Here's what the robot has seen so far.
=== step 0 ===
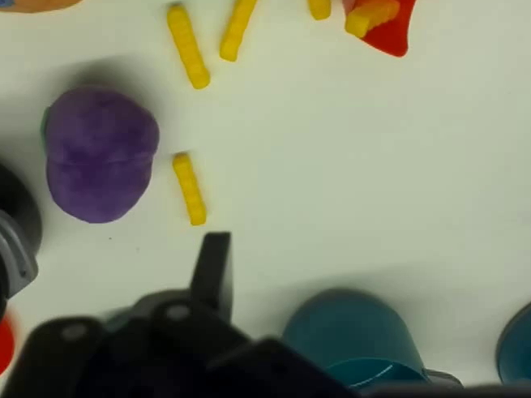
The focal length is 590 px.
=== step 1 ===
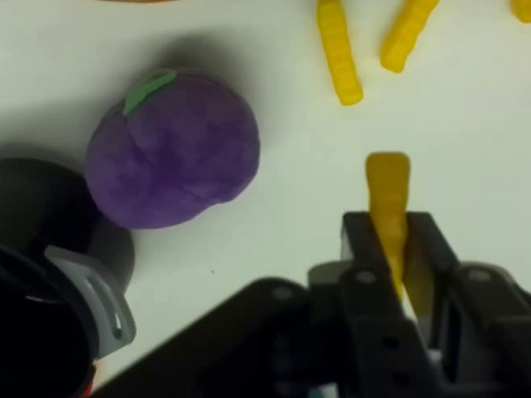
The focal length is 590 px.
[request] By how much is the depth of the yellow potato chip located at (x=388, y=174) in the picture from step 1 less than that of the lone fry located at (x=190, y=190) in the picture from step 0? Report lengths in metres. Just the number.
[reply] 0.248
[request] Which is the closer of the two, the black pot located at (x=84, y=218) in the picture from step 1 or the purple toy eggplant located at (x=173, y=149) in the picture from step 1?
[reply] purple toy eggplant
